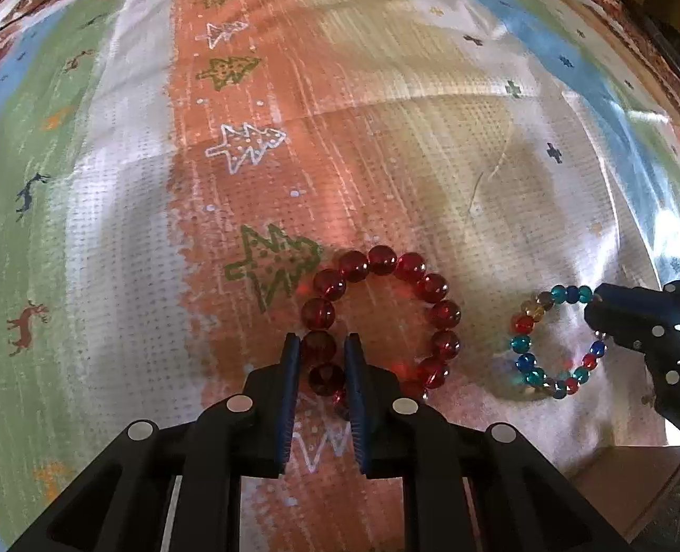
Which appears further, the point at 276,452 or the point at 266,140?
the point at 266,140

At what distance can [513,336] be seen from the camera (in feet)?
0.453

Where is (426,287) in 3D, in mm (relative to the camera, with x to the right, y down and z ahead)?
(37, 5, 136)

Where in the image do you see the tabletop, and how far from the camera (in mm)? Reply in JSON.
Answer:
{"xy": [421, 141], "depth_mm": 162}

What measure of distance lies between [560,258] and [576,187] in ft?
0.194

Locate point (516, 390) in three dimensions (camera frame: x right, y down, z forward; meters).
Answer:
(0.084, 0.054, 0.130)

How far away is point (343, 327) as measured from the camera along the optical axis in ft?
0.431

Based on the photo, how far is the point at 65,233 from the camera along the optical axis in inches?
4.88

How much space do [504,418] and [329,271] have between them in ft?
0.348

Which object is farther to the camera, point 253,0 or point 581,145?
point 253,0

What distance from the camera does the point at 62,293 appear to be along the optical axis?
4.55 inches

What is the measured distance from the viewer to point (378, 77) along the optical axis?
174 millimetres

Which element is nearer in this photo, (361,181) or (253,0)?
(361,181)

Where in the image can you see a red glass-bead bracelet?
(382,322)

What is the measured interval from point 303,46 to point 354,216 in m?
0.138

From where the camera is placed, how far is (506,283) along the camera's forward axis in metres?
0.145

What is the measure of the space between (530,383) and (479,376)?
0.096 ft

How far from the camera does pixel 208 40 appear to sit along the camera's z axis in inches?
7.03

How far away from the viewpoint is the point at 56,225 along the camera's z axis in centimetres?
12.4
